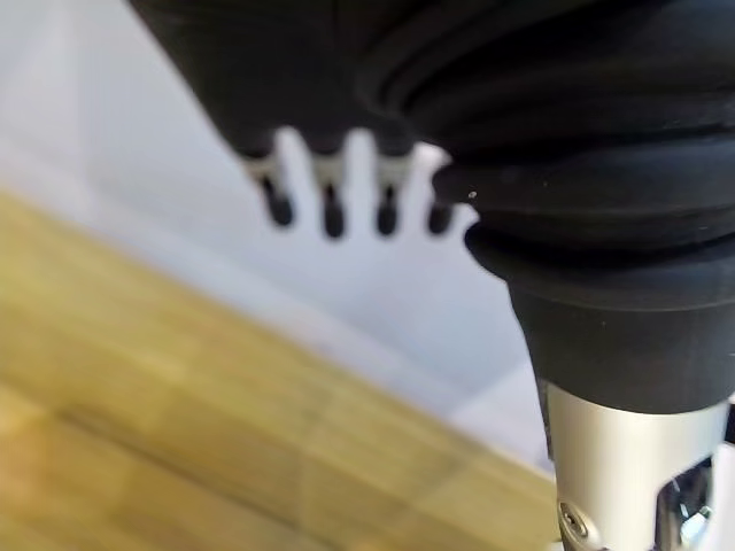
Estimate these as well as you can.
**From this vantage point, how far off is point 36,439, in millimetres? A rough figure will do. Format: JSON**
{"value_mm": 200}

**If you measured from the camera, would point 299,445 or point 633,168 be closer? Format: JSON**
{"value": "point 633,168"}

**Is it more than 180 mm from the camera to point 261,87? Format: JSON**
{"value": false}

